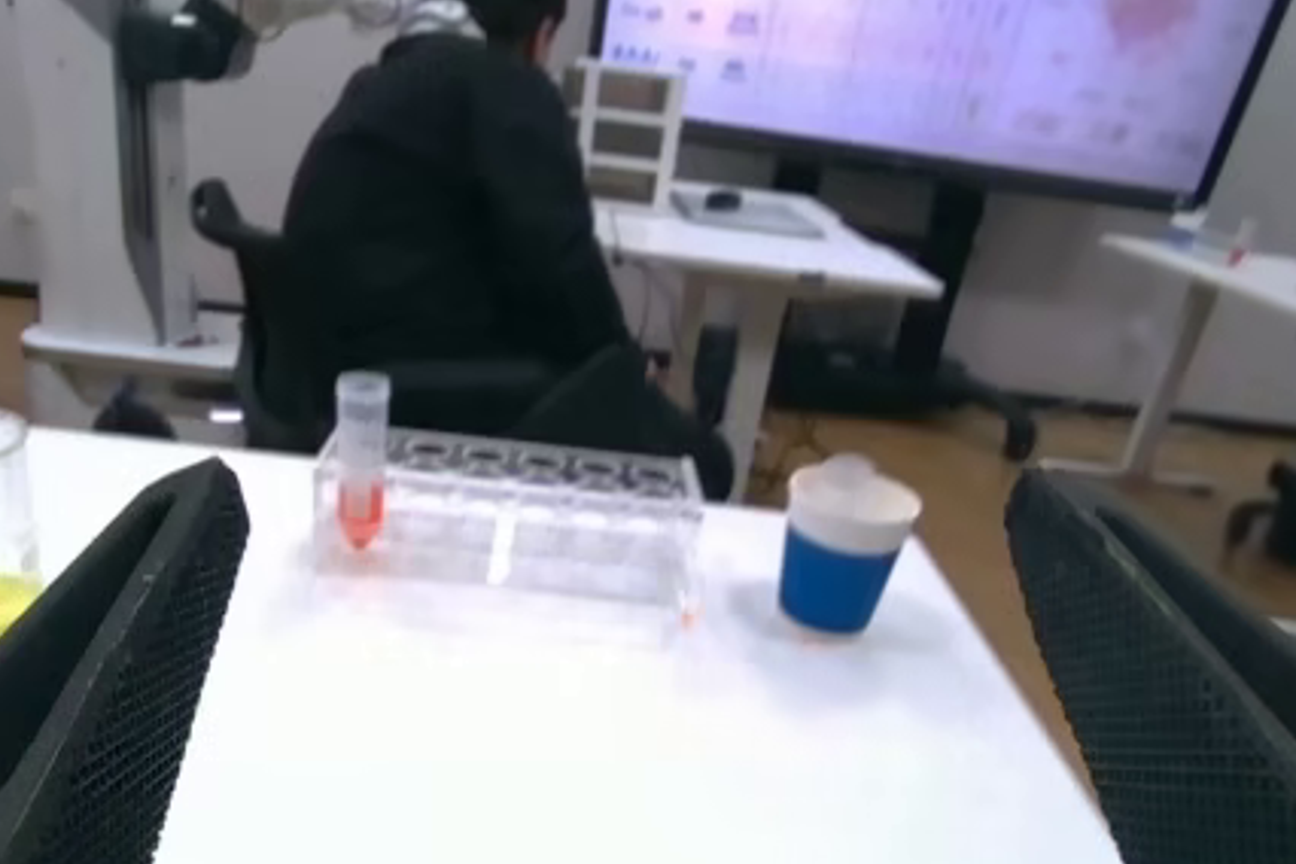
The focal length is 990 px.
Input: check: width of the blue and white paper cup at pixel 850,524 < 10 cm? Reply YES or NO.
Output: YES
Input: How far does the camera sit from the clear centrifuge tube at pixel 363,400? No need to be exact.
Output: 58 cm
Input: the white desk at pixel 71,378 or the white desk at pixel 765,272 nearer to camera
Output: the white desk at pixel 765,272
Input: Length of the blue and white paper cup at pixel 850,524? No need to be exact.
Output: 10 cm
